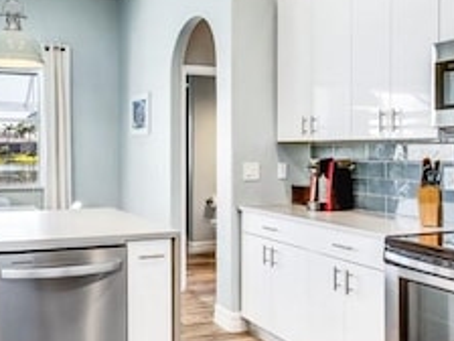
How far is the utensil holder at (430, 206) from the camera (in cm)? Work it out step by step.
Edges: (429, 184), (429, 228)
True span ≈ 22.8 cm
Span in pixels = 228 - 184 = 44 px
Focal length ≈ 560 px
Depth = focal length · true span / span in pixels = 560 · 22.8 / 44 = 290.2 cm
